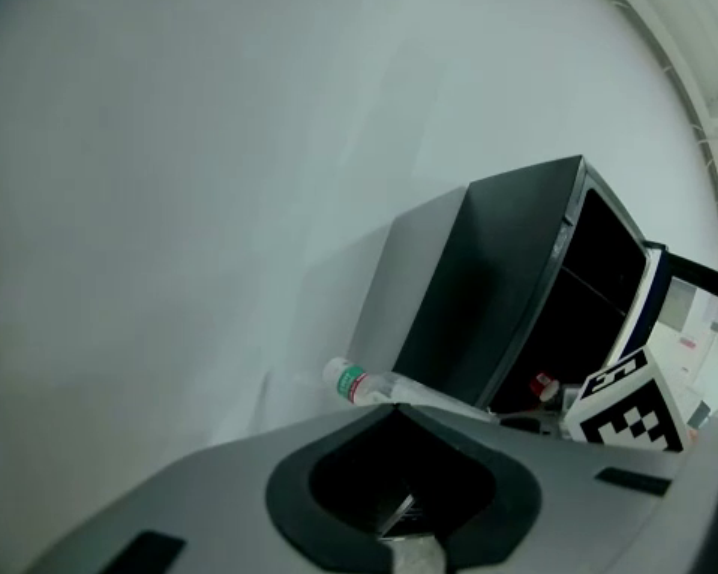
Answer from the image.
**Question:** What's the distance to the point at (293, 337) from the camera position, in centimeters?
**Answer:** 56.1 centimeters.

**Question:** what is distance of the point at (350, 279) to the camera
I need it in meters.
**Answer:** 0.542 meters.

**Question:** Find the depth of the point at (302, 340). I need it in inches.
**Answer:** 22.3 inches.

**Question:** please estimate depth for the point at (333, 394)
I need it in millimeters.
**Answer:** 609 millimeters.

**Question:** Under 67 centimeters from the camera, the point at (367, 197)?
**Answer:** Yes.

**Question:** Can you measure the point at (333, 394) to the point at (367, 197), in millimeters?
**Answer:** 533 millimeters.

